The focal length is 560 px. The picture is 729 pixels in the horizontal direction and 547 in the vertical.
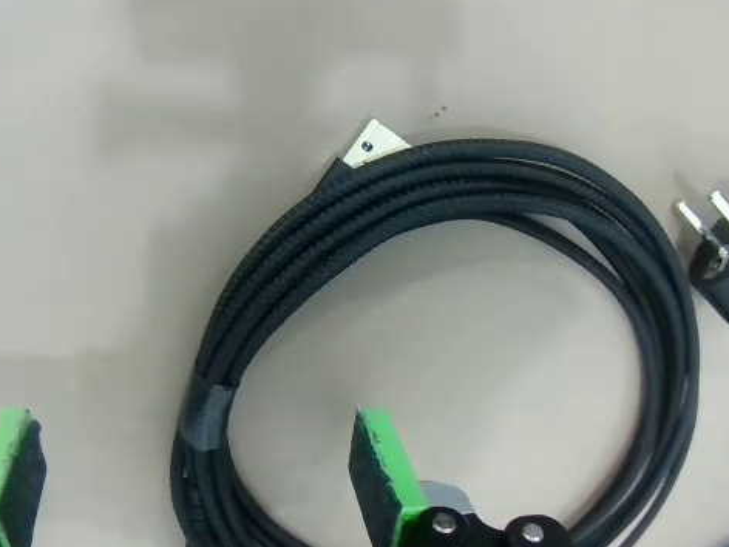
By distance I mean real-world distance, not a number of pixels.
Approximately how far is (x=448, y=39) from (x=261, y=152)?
0.055 meters

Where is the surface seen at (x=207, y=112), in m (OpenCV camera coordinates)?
(-0.038, -0.039, 0.129)

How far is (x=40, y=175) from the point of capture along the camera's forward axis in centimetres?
12.7

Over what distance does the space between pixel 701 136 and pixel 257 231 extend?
13.7 centimetres

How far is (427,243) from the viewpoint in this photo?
0.482 feet

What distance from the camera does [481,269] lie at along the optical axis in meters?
0.152

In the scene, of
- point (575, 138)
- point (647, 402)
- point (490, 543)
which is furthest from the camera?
point (647, 402)

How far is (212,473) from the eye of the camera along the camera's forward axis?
14.2 cm

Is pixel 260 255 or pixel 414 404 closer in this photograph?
pixel 260 255

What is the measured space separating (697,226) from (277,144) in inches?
5.04

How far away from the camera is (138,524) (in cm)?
16.4

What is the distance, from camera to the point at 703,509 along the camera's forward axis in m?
0.206

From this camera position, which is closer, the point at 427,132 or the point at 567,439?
the point at 427,132

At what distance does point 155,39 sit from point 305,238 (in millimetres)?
62

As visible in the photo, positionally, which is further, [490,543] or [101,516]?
[101,516]

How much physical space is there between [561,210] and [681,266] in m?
0.048

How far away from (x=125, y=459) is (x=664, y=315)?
170mm

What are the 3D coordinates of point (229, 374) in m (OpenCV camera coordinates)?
(-0.033, 0.025, 0.132)

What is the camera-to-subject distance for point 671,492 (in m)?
0.197

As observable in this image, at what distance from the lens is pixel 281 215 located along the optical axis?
0.139m

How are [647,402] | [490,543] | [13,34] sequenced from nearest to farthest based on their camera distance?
[490,543] → [13,34] → [647,402]

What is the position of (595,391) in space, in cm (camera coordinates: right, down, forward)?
(7.6, 3.9, 17.2)

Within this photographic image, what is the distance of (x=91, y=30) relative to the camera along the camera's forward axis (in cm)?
11.8
